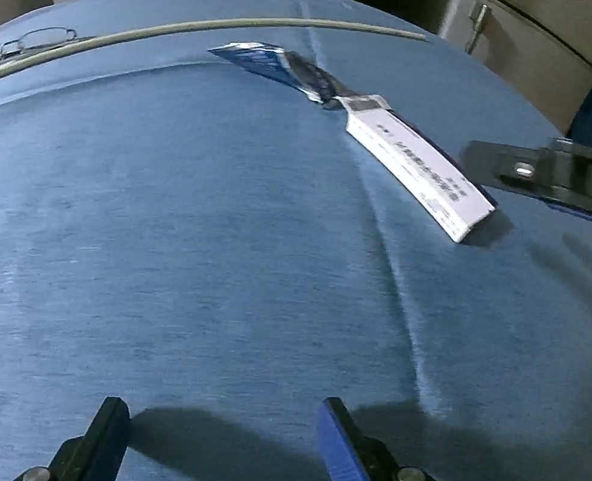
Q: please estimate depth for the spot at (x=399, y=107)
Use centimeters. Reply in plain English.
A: The camera sees the spot at (x=399, y=107) at a depth of 29.2cm.
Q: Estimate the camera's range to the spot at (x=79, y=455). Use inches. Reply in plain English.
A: The spot at (x=79, y=455) is at a depth of 2.6in.
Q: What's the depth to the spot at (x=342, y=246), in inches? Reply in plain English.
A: In this image, the depth of the spot at (x=342, y=246) is roughly 7.0in.
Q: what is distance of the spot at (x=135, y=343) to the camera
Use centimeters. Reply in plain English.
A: In this image, the depth of the spot at (x=135, y=343) is roughly 12.6cm.
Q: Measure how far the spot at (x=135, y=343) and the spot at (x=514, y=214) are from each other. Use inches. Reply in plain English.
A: The straight-line distance between the spot at (x=135, y=343) and the spot at (x=514, y=214) is 10.3in.
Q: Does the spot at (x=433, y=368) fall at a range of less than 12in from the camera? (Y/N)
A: Y
